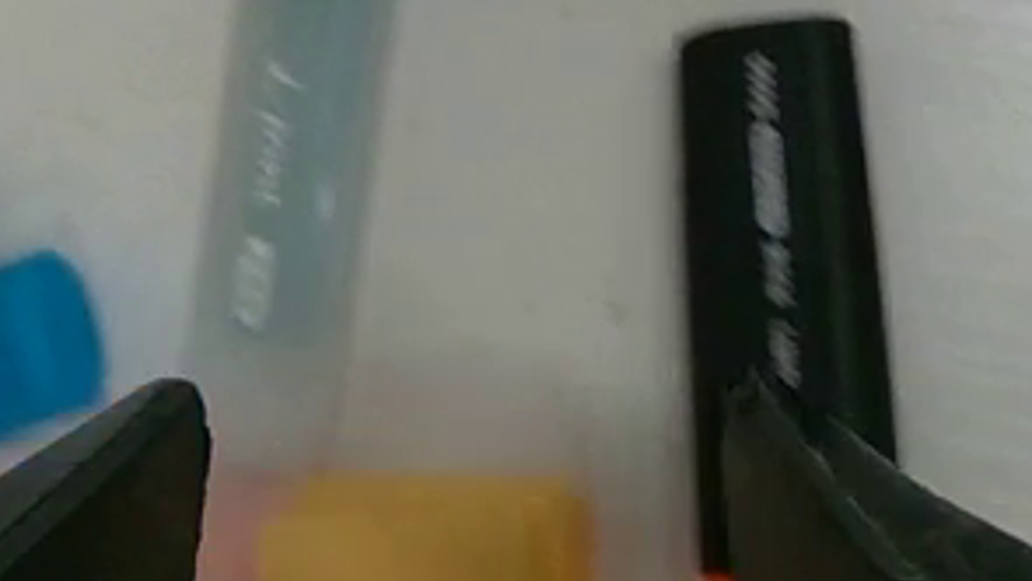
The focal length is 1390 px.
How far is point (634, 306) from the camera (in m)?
0.198
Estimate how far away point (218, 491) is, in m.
0.216
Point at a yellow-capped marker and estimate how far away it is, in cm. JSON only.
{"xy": [421, 554], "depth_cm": 19.1}
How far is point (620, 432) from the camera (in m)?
0.198
